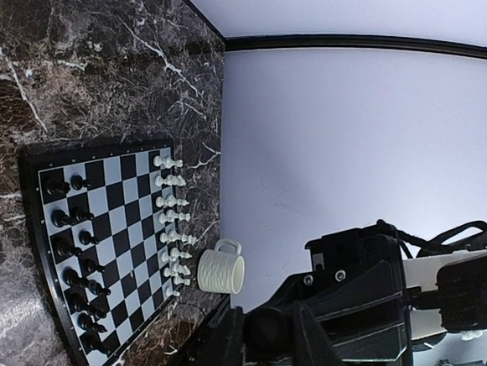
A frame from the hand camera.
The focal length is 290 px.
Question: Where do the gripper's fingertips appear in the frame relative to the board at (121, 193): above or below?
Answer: below

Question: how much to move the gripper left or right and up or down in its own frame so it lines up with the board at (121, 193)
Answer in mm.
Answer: left by 183, then down by 84

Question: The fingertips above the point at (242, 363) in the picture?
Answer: yep

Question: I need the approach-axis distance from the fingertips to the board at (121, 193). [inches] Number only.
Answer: 9.2

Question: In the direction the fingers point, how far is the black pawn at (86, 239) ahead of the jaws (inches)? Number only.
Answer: 5.8

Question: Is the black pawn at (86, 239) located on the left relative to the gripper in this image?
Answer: yep

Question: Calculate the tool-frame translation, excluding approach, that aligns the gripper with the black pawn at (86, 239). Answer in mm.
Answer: left by 194, then down by 95

